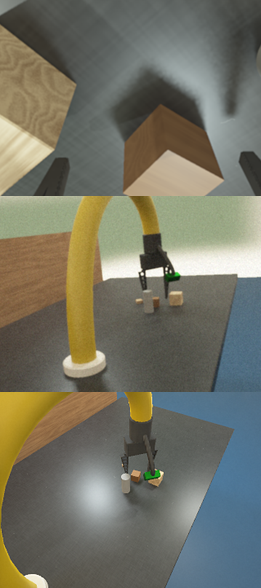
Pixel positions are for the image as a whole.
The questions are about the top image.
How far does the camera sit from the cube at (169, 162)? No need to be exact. 4 in
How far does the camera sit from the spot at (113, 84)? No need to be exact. 5 in
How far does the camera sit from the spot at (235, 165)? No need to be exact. 6 in
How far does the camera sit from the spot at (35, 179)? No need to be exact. 6 in
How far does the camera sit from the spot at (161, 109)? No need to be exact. 5 in
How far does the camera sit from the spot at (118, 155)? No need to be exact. 6 in
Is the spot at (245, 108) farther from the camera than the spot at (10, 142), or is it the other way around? the spot at (245, 108)
